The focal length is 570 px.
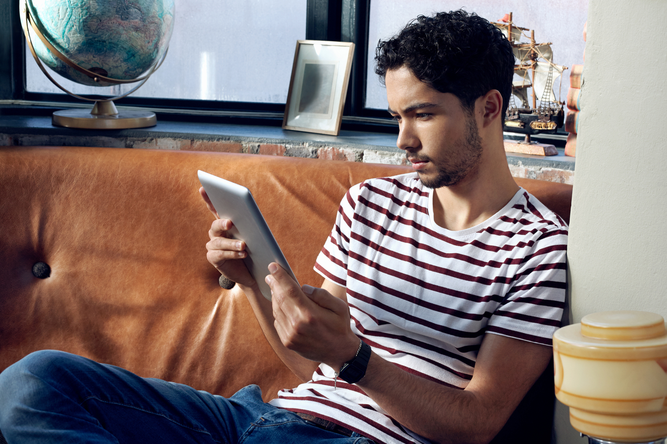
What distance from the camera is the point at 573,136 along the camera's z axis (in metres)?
1.36

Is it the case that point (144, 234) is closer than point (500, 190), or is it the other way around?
point (500, 190)

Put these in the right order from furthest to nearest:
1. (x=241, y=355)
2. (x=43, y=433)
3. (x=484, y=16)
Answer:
(x=484, y=16) → (x=241, y=355) → (x=43, y=433)

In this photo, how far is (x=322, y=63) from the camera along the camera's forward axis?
1.76 m

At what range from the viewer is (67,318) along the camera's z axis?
1.42 m

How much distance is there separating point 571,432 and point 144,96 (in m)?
1.74

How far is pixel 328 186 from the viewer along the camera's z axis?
1347mm

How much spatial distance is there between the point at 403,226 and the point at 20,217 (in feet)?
3.18

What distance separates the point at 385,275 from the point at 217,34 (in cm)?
125

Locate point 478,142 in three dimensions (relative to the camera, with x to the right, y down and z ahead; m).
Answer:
(0.27, -0.15, 1.08)

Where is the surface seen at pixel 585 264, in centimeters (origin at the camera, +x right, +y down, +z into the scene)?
(38, 6, 86)

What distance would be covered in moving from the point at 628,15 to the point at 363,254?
1.98ft

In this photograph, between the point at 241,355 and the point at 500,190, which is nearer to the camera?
the point at 500,190

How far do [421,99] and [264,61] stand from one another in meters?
1.05

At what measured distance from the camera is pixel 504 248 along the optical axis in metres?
0.99

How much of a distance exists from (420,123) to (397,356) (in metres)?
0.44

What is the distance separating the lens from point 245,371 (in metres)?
1.34

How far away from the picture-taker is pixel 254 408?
1.08m

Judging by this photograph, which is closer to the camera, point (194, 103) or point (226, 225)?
point (226, 225)

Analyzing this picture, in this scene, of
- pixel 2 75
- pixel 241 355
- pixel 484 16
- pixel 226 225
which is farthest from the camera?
pixel 2 75

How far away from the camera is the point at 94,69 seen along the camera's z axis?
1.68 meters

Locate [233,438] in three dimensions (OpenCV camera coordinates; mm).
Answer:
(-180, 391, 1032)

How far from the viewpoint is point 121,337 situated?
1399 millimetres
